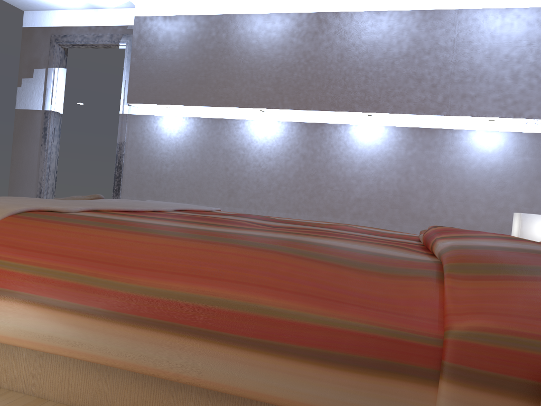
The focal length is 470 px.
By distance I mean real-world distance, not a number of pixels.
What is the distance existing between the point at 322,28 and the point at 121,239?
10.5 ft

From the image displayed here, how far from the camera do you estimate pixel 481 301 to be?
95 cm

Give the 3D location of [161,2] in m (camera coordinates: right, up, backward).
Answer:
(-1.02, 1.88, -4.39)

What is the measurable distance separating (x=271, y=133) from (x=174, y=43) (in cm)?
124

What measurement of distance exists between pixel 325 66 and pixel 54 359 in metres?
3.27

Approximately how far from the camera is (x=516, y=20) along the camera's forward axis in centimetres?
353

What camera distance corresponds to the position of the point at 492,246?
1151 millimetres

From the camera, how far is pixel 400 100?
148 inches

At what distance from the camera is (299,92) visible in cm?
400

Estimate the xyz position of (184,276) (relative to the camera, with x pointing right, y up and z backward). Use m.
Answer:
(-0.21, -0.18, -1.14)

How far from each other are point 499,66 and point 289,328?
3311mm

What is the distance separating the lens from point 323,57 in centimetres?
395

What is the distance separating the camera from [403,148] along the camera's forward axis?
156 inches

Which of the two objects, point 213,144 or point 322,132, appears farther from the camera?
point 213,144

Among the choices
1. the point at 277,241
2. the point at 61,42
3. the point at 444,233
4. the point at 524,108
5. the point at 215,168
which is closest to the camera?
the point at 277,241

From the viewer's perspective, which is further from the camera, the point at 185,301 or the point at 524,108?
the point at 524,108

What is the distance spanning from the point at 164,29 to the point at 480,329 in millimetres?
4176

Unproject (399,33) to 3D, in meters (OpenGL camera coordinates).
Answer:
(1.04, 1.37, -3.78)

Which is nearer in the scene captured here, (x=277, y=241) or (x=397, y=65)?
(x=277, y=241)

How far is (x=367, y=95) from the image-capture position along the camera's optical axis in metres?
3.84

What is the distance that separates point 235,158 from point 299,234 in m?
2.94

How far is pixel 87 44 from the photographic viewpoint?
4907 mm

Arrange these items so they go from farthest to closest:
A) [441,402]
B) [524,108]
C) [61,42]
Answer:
1. [61,42]
2. [524,108]
3. [441,402]
